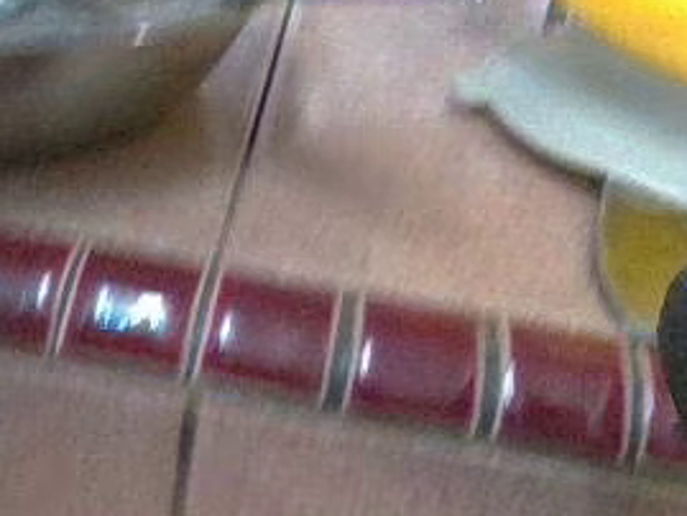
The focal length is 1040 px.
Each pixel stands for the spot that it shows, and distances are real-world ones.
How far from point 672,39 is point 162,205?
0.09 m

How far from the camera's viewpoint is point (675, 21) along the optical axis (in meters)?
0.18

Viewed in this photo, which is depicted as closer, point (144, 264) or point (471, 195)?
point (144, 264)

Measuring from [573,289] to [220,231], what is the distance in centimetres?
5.4

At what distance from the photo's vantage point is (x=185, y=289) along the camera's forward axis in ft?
0.47

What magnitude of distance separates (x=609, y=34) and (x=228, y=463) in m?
0.11

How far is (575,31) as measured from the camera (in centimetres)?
20.9

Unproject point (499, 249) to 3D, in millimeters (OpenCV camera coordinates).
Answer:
(24, -2, 167)

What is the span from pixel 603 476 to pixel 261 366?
4.9 centimetres

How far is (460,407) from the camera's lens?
14.2cm

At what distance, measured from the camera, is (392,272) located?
0.15 meters

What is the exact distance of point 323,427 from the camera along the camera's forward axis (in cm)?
14.3

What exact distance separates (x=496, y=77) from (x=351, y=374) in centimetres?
10.2

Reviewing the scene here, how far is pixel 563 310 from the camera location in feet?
0.51

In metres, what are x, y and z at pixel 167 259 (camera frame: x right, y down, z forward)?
(-0.026, 0.000, 0.147)

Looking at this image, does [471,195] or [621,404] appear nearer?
[621,404]

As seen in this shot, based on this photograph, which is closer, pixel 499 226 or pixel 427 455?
pixel 427 455

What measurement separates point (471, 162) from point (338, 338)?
63mm

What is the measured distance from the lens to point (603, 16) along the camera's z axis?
0.19m

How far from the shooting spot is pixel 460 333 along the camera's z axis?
5.78 inches

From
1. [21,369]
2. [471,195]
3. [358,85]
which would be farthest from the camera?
[358,85]

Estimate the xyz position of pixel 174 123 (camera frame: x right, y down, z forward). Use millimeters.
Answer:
(-31, -24, 183)

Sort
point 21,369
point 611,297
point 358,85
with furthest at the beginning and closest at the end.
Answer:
1. point 358,85
2. point 611,297
3. point 21,369
